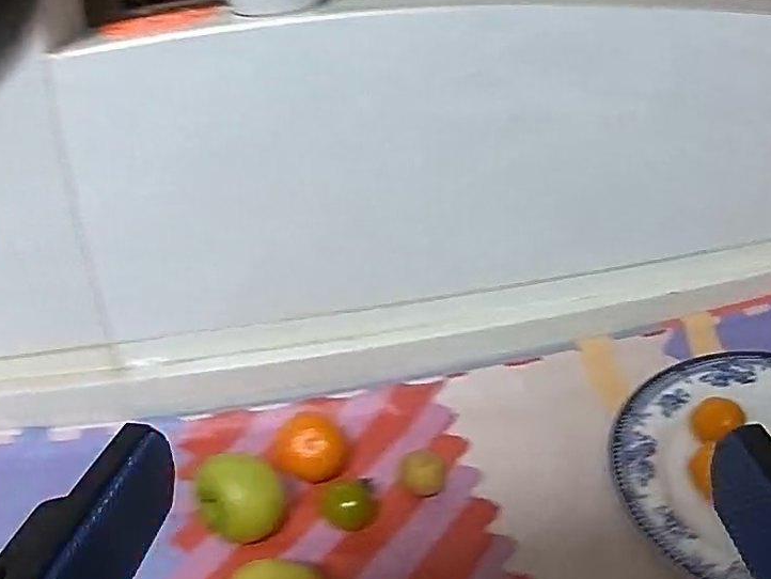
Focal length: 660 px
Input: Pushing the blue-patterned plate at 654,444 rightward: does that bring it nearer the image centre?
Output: No.
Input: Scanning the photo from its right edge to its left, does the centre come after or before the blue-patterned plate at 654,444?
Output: After.
